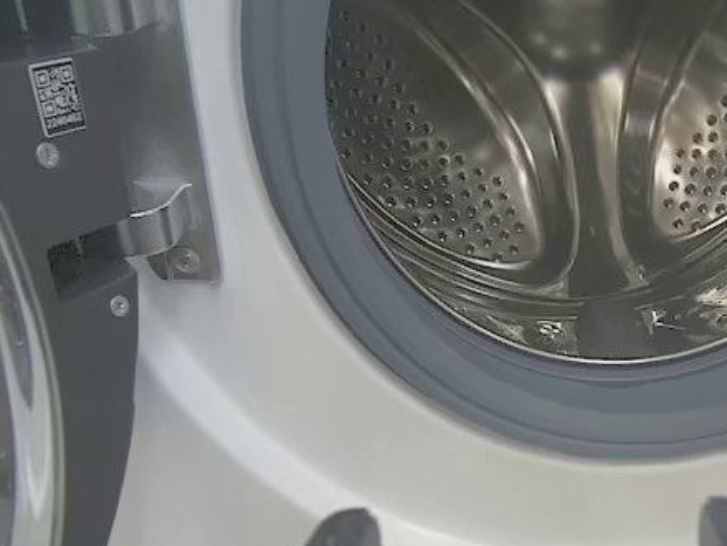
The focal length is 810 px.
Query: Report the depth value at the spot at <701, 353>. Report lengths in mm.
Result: The depth of the spot at <701, 353> is 396 millimeters.
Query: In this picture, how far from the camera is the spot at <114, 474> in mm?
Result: As far as I can tell, the spot at <114, 474> is 304 millimeters from the camera.
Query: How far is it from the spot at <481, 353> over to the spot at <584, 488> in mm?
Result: Going straight from the spot at <481, 353> to the spot at <584, 488> covers 88 millimeters.
